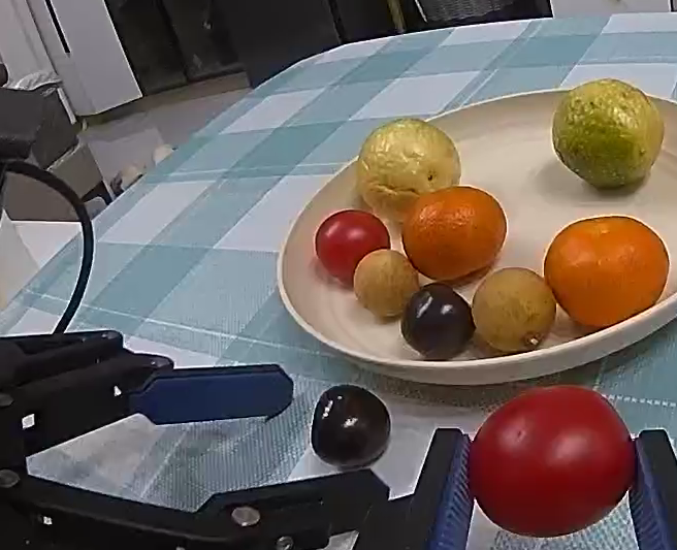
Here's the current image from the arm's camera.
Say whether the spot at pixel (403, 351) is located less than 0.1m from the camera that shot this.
no

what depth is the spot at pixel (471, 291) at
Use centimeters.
24.2cm

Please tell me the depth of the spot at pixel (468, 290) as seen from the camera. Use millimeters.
243mm

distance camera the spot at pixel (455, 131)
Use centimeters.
33.0cm

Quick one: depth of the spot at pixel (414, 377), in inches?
7.6in

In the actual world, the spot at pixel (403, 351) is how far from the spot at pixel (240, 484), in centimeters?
7.7cm

